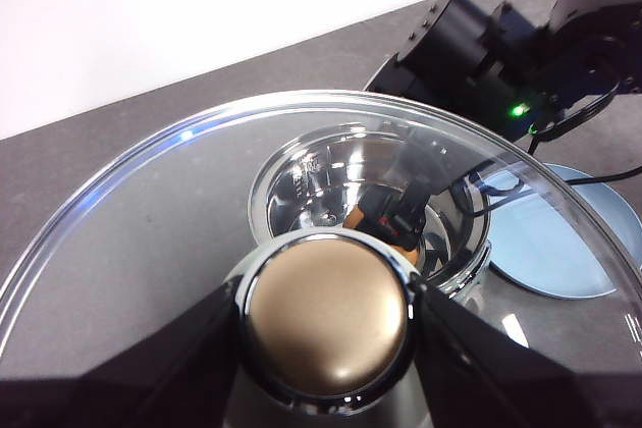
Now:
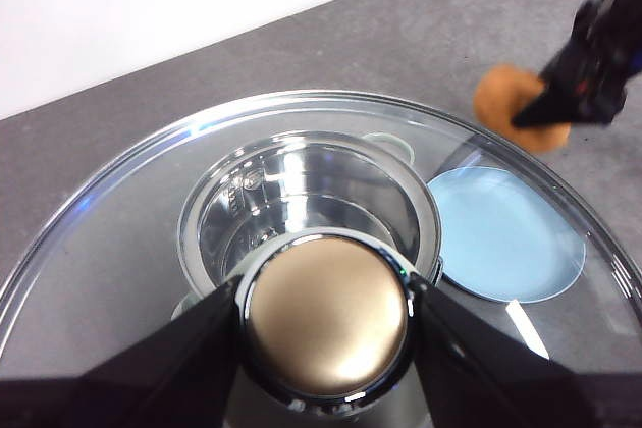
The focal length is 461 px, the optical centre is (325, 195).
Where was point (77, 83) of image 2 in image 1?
[168, 76]
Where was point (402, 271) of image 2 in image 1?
moved
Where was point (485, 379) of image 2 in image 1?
on the gripper
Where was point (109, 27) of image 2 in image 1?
[199, 27]
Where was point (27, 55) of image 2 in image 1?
[128, 50]
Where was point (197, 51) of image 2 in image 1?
[273, 52]
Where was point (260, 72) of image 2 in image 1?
[329, 72]
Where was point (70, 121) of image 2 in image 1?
[160, 110]
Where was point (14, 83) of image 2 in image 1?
[116, 73]
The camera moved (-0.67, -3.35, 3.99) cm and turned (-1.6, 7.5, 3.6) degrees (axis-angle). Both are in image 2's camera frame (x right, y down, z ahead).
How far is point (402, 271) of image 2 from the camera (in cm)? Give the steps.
In image 1: it moved, so can't triangulate
Depth: about 11.3 cm
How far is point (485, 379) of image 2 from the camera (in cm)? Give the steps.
In image 1: it moves with the camera, so can't triangulate
Depth: about 7.9 cm
